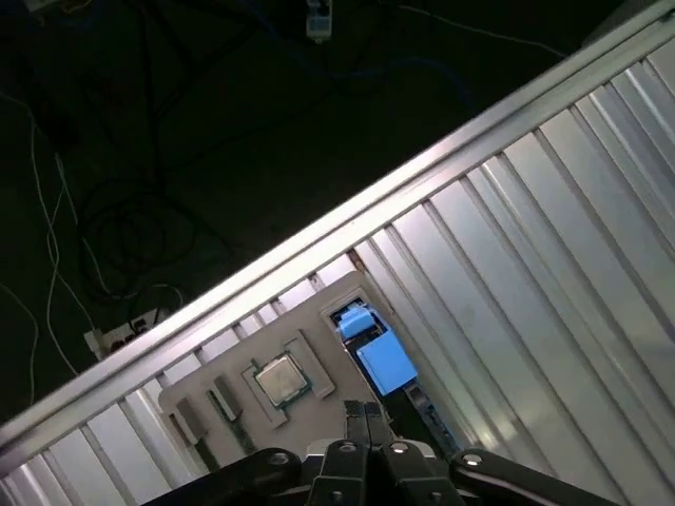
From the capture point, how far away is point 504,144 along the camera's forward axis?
37.1cm

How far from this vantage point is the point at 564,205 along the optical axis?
37.1cm

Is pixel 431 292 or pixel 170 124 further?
pixel 170 124

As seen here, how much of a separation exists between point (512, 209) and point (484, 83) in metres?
1.011

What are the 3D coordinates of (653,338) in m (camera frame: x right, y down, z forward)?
(0.281, 0.072, 0.367)

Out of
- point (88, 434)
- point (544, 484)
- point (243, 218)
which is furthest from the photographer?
point (243, 218)

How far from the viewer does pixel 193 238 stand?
3.933 feet

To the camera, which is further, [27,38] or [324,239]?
[27,38]

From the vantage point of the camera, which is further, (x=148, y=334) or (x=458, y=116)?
(x=458, y=116)

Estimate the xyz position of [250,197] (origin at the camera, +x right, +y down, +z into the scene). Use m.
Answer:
(-0.250, -0.175, 1.201)

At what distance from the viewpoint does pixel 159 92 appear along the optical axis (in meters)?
1.205

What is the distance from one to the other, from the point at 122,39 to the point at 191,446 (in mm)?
1284

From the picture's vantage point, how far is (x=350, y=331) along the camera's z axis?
0.201m

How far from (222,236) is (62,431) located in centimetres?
87.0

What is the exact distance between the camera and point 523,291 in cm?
36.8

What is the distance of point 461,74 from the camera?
1222 mm

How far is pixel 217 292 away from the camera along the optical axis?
365 millimetres

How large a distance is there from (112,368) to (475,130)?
38.3 cm

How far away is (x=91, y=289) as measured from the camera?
1.201 metres

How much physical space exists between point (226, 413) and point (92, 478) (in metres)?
0.143

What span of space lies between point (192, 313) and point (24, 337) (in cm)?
116.0

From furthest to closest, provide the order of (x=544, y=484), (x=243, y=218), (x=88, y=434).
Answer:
(x=243, y=218)
(x=88, y=434)
(x=544, y=484)

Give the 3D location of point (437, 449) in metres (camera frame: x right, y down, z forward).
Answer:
(0.050, 0.096, 0.209)
